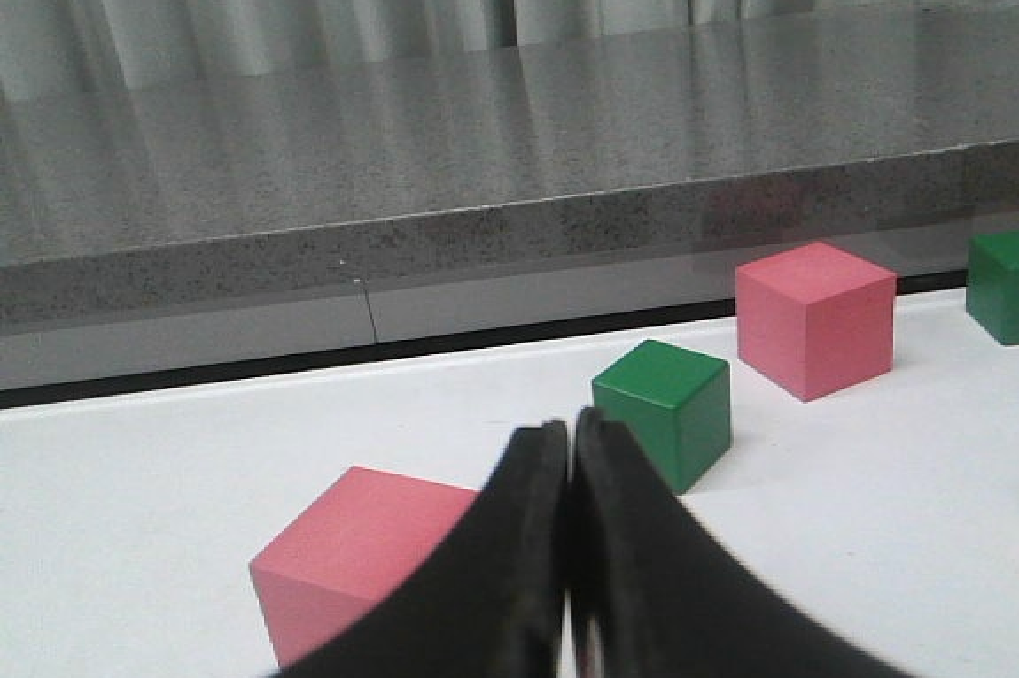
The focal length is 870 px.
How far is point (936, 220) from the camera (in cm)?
53.6
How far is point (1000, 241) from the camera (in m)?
0.509
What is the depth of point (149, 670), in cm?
35.2
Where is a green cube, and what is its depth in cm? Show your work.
Position in the image: (667, 390)
Edges: (631, 351), (723, 452)
Apparent span = sqrt((723 - 631)**2 + (452 - 351)**2) = 137 px
Actual span ~ 6.6 cm
Depth = focal length * actual span / apparent span = 870 * 6.6 / 137 = 41.9 cm
